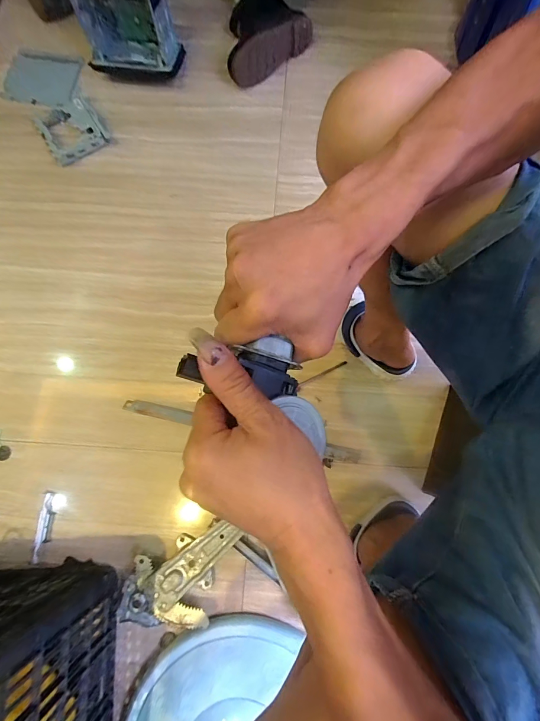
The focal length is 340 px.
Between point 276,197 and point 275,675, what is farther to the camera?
point 276,197

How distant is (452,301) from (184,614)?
0.648 meters

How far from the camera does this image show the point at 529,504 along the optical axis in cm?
30.8

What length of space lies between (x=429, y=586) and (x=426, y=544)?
0.046m

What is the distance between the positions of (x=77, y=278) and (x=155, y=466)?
0.446m

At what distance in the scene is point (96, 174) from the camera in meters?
0.839

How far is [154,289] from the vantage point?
30.16 inches

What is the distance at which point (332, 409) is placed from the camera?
0.669 metres

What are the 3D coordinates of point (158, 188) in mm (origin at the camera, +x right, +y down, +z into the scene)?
(-254, -392, 825)

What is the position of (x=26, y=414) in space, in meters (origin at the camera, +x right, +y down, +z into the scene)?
(-0.492, 0.114, 0.714)

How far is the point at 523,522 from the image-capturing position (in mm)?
302

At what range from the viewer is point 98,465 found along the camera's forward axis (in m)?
0.679

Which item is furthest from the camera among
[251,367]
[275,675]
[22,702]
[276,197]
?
[276,197]

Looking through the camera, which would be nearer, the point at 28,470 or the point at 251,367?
the point at 251,367

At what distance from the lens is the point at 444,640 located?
0.241 metres

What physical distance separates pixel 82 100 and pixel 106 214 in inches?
10.77

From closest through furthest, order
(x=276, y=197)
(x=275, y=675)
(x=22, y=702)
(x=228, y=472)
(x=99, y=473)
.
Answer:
(x=228, y=472), (x=22, y=702), (x=275, y=675), (x=99, y=473), (x=276, y=197)

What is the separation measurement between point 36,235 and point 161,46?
0.500 metres

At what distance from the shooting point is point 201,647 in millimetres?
552

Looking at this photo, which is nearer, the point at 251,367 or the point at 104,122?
the point at 251,367

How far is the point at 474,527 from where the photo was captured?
0.317 metres

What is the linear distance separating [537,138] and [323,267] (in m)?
0.177

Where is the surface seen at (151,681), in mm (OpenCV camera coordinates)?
(-198, 541, 547)
